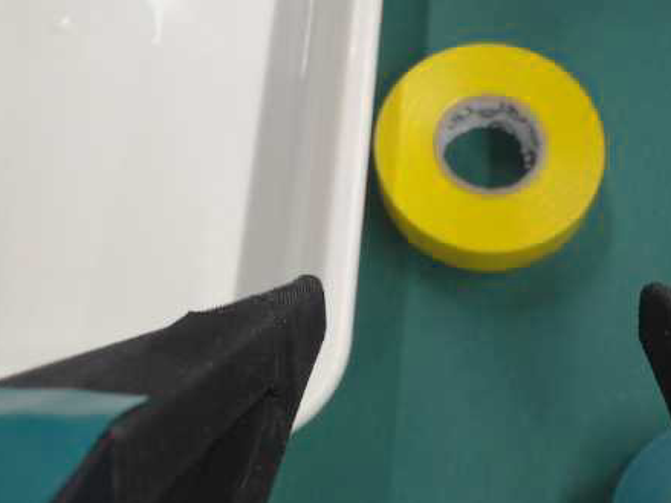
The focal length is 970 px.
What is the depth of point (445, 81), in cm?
31.6
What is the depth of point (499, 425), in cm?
29.8
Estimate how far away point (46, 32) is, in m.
0.33
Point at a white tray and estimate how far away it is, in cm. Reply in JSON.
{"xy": [184, 45], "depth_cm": 33.4}
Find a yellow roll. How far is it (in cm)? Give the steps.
Location: (483, 84)
Edge pixels: (489, 45), (489, 271)
Size in the image = 271 - 45 = 226 px
Actual size ~ 7.6 cm
Distance from the camera = focal length * actual size / size in the image = 970 * 7.6 / 226 = 32.6 cm
